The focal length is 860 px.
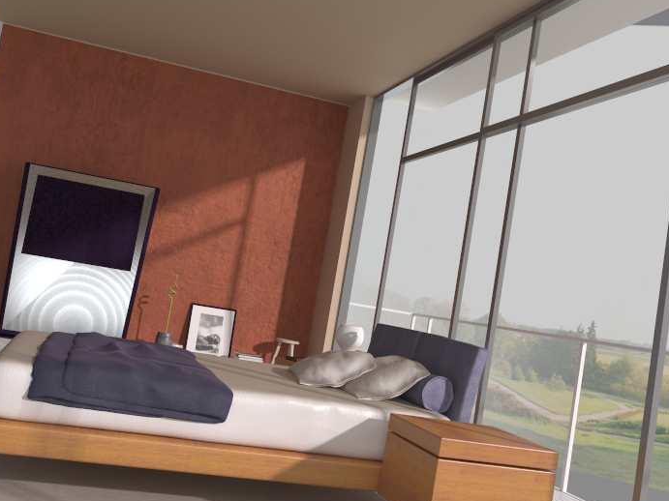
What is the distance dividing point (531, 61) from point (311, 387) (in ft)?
8.36

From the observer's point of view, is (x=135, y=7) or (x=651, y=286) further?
(x=651, y=286)

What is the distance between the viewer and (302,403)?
13.6 ft

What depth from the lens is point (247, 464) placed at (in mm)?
4009

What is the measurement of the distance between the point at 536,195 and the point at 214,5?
1938cm

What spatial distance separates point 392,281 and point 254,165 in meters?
17.6

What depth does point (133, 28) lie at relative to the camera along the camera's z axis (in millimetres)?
7649

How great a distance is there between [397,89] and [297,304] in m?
2.46

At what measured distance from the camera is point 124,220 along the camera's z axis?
8.07 metres

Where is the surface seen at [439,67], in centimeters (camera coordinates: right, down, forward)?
(87, -153, 711)

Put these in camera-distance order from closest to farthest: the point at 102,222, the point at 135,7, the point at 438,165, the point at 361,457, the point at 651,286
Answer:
1. the point at 361,457
2. the point at 135,7
3. the point at 102,222
4. the point at 651,286
5. the point at 438,165

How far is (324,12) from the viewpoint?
20.8 feet

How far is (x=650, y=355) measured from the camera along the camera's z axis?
23.0 meters

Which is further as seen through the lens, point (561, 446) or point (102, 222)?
point (561, 446)

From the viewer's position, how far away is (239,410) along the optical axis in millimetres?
4068

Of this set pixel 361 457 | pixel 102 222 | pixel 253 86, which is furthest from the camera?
pixel 253 86

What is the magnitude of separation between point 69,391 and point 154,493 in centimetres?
73

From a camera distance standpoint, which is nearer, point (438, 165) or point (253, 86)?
point (253, 86)

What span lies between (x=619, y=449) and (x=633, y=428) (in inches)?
26.5

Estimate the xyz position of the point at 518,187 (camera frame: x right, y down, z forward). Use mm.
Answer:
(5403, -1863, 25011)

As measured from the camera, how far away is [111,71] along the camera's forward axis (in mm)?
8459

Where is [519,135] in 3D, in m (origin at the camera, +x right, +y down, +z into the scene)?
(1.19, -0.74, 5.48)

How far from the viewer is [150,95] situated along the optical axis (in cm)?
856
